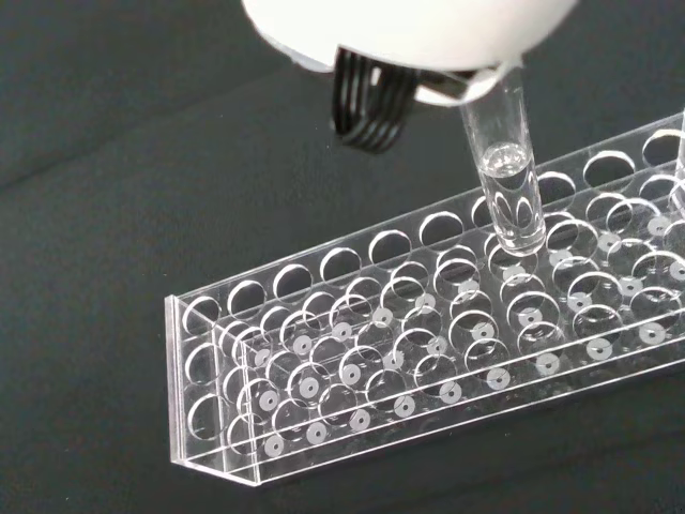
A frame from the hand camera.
Compute the norm of the vector from the point at (553, 116) to the point at (446, 369). [meters] A rough figure will do. Just the number.

0.16

Give an estimate of the distance between the point at (592, 446) and the point at (147, 283). [meters] A rough figure will do. Just the number.

0.28

Give me the depth of the point at (446, 369). [meters] A rough figure will do. Just the number.

0.31

